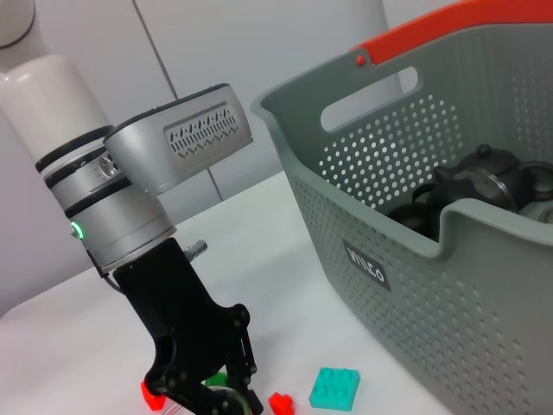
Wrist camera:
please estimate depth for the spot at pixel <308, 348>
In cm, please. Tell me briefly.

Approximately 45.7 cm.

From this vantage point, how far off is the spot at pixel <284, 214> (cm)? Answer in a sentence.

The depth is 68.0 cm.

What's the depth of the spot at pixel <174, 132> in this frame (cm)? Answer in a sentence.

The spot at pixel <174, 132> sits about 30.6 cm away.

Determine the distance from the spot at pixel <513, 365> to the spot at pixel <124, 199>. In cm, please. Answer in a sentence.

I'd say 24.1 cm.

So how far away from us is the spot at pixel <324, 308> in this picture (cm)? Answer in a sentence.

I'd estimate 49.6 cm.

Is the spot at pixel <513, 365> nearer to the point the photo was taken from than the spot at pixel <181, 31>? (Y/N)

Y

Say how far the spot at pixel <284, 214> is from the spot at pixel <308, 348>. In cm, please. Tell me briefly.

About 25.2 cm apart.

